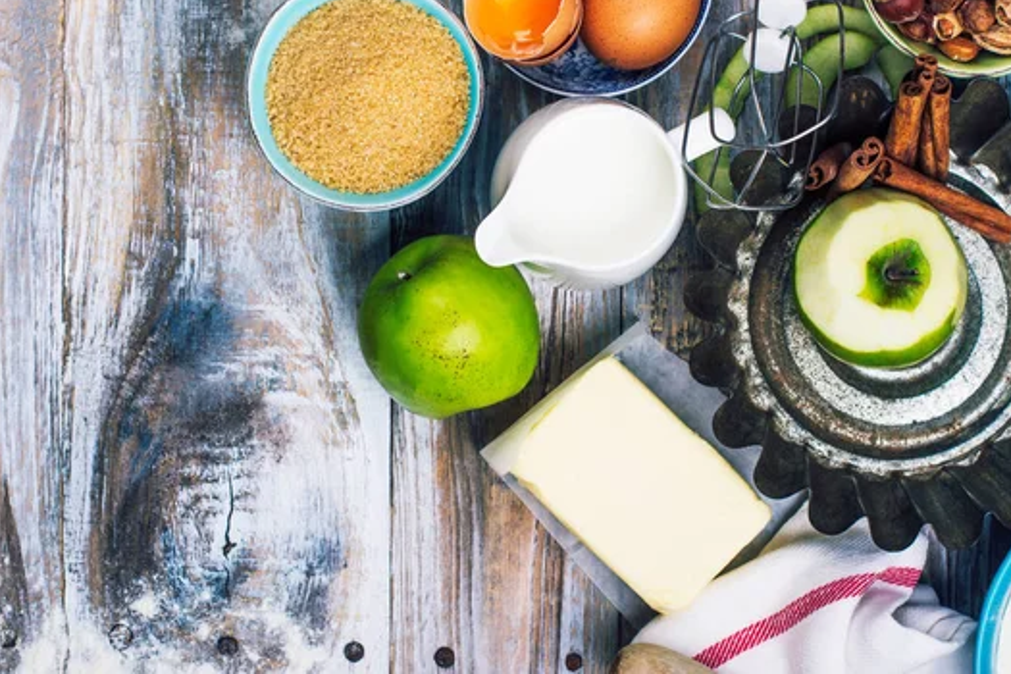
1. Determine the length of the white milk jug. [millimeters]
121 millimetres
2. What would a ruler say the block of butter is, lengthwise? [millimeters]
107 millimetres
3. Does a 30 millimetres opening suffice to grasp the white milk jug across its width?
No
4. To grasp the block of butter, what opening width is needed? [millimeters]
71 millimetres
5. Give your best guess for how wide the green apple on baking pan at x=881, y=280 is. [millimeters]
75 millimetres
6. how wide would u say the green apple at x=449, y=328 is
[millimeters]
79 millimetres
